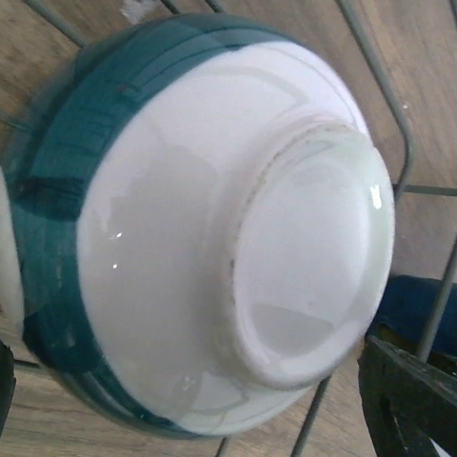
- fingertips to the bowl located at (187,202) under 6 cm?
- Yes.
